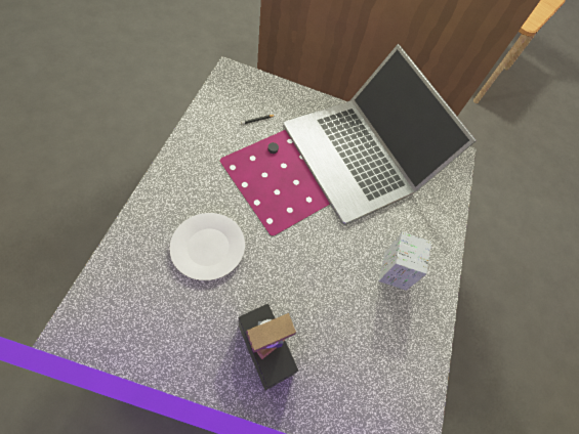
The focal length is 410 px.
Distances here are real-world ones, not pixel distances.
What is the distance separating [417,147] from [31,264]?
1282 millimetres

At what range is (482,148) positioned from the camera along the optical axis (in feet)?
6.143

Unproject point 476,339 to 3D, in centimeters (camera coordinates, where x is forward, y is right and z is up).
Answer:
(146.7, 69.0, -45.3)

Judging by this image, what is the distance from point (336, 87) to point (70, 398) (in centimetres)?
132.2

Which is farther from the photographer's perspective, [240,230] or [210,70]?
[210,70]

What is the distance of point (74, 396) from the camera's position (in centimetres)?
128.2

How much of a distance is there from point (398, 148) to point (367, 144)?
0.264 ft

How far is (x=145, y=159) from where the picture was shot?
1.649 m

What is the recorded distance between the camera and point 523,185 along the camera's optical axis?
1803mm

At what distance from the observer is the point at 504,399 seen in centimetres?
138.5

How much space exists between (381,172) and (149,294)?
591 mm

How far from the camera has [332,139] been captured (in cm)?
102.8

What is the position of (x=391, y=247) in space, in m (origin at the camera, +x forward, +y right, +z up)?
(0.867, 0.223, -0.065)

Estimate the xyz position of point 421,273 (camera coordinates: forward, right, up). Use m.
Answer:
(0.792, 0.263, -0.113)

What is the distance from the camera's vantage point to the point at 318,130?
1.037 m

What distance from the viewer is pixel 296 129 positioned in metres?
1.031

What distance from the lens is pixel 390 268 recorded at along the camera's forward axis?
2.675ft

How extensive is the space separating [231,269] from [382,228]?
360 millimetres

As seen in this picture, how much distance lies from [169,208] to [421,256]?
54.6cm
